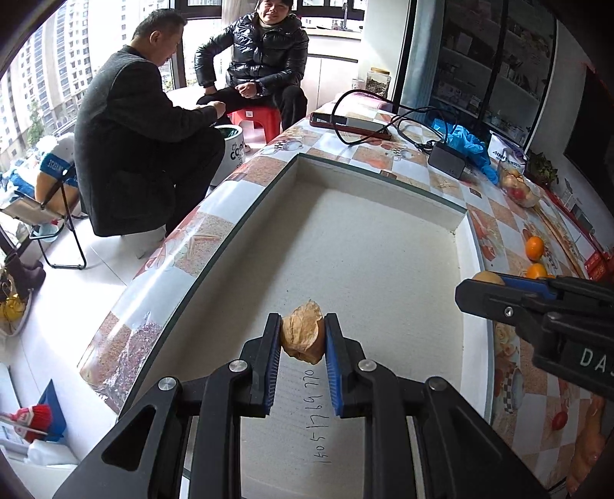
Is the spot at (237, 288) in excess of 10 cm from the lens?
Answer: yes
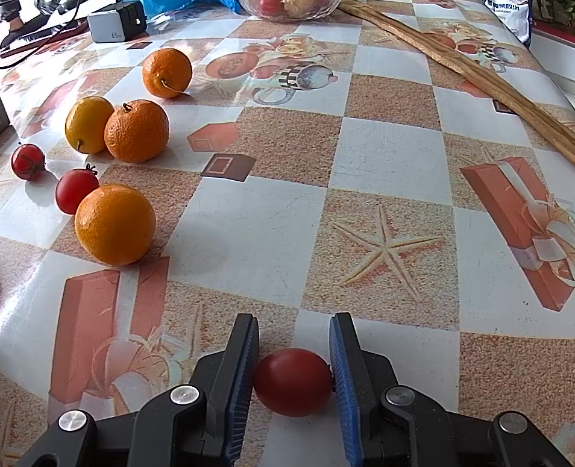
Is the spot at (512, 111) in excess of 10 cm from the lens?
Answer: yes
